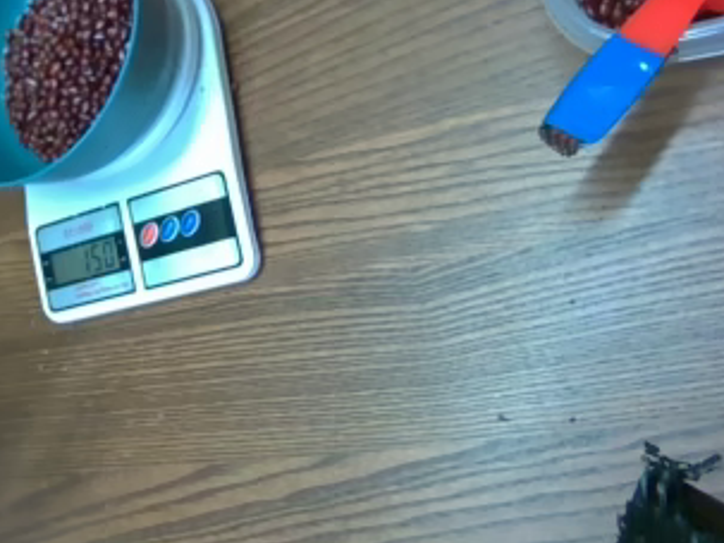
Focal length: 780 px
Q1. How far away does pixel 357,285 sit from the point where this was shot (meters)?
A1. 0.421 m.

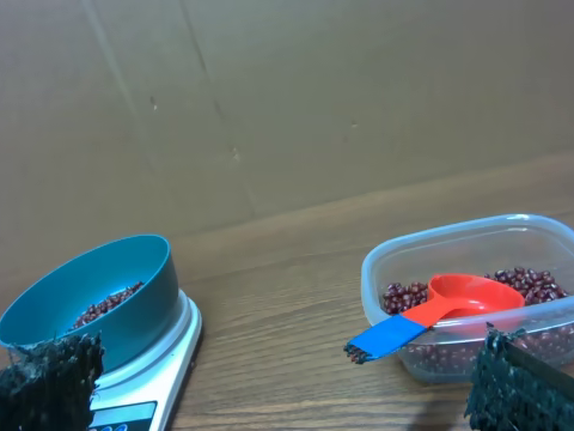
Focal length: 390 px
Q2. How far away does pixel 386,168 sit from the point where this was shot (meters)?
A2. 0.600 m.

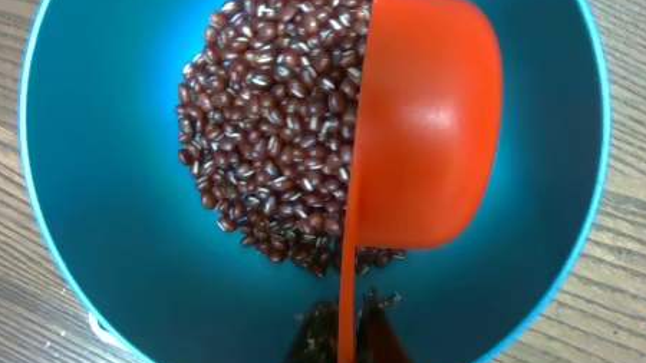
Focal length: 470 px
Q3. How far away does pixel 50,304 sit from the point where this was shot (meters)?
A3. 0.258 m.

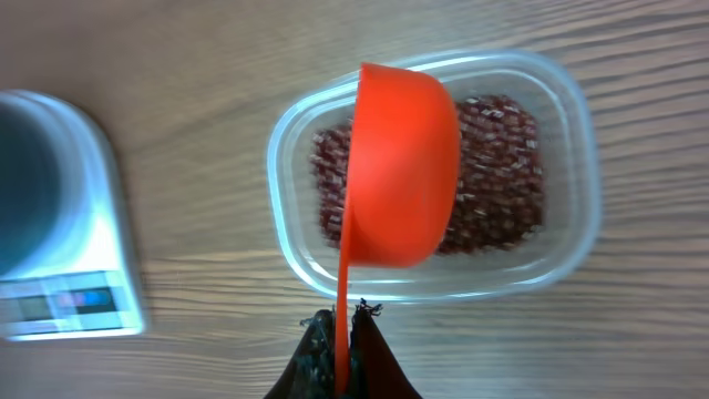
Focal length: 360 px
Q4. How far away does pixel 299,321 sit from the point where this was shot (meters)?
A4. 0.284 m.

